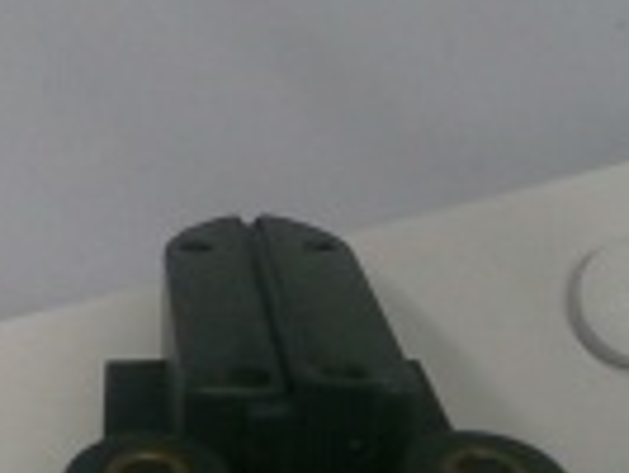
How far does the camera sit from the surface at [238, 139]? 15.7 centimeters.
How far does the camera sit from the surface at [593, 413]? 11.7 centimeters.
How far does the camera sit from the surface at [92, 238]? 14.8 centimeters.
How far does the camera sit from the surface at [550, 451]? 11.5 centimeters.
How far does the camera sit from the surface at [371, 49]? 16.6 centimeters.
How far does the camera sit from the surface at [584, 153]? 16.6 centimeters.
